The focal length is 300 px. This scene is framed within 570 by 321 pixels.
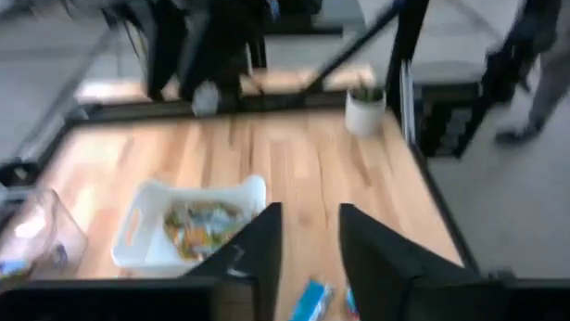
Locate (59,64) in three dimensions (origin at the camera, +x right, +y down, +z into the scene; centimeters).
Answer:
(-198.1, -84.4, 260.6)

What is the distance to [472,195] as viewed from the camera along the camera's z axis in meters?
1.521

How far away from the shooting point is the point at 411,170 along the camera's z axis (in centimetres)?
55.3

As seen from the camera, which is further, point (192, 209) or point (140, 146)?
point (140, 146)

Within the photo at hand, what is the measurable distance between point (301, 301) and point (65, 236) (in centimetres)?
35.9

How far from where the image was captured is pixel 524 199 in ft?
4.898

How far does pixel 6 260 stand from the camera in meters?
0.456

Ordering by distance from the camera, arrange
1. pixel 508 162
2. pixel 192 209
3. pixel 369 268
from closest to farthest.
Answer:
1. pixel 369 268
2. pixel 192 209
3. pixel 508 162

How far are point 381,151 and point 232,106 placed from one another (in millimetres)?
331

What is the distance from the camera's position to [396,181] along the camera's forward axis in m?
0.537

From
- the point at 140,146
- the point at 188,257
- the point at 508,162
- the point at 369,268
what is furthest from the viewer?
the point at 508,162

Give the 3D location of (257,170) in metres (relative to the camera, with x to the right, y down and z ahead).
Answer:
(-0.053, 0.018, 0.566)

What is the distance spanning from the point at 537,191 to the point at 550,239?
0.282 m

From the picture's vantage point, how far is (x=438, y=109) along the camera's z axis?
0.682 m

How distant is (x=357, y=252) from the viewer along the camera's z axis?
8.4 cm

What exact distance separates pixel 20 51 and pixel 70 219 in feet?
10.930

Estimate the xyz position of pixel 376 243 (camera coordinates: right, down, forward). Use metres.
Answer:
(0.022, 0.020, 0.073)

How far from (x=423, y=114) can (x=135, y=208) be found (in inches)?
24.37

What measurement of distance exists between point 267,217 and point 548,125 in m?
2.410

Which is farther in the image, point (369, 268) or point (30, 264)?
point (30, 264)

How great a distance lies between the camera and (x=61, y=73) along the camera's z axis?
98.55 inches

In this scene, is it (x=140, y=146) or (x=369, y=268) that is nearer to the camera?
(x=369, y=268)

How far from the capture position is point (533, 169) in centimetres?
162.0
